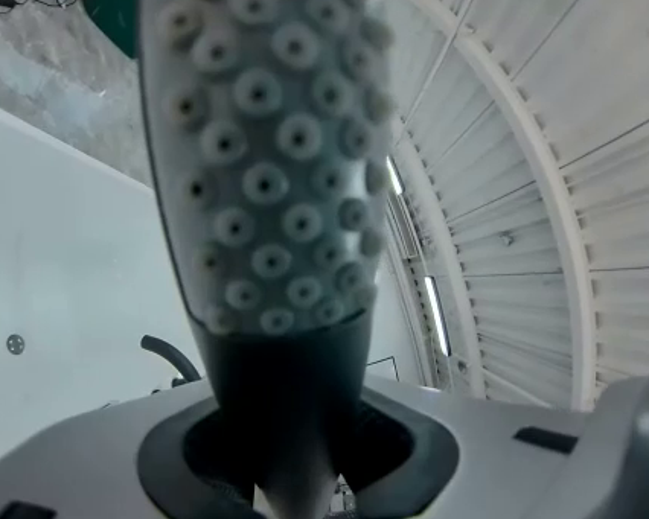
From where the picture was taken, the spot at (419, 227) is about three hundred sixty-two centimetres away.
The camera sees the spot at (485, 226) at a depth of two hundred nineteen centimetres.
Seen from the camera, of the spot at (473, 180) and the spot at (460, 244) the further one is the spot at (460, 244).
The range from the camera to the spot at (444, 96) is two hundred two centimetres.
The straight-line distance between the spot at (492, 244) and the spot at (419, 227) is one hundred fifty-three centimetres.
